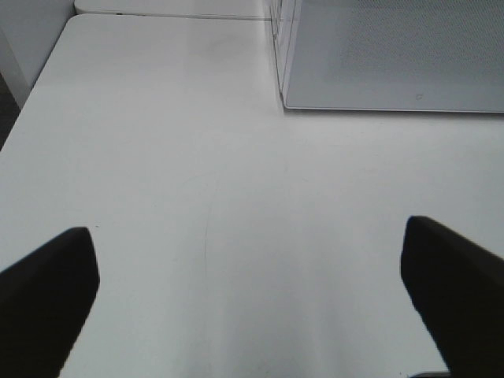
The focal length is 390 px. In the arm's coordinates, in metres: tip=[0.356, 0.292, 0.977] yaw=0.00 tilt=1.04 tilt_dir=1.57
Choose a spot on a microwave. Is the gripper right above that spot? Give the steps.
Microwave: pixel (394, 55)
Where the gripper would land: below the image
Gap right in the image ≈ 0.177 m
Gap up in the image ≈ 0.350 m
Image right, in the arm's axes = (cos(yaw), sin(yaw)) = (cos(0.00), sin(0.00)) = (1.000, 0.000)
Image up, in the arm's axes = (-sin(yaw), cos(yaw)) = (0.000, 1.000)
Move = gap right × image right + gap up × image up = 0.177 × (1.000, 0.000) + 0.350 × (0.000, 1.000) = (0.177, 0.350) m
New position = tip + move = (0.356, 0.292) + (0.177, 0.350) = (0.533, 0.642) m
Length of the move = √(0.177² + 0.350²) = 0.392 m
Lined up (within 0.02 m)? 0.392 ≥ 0.02, so no
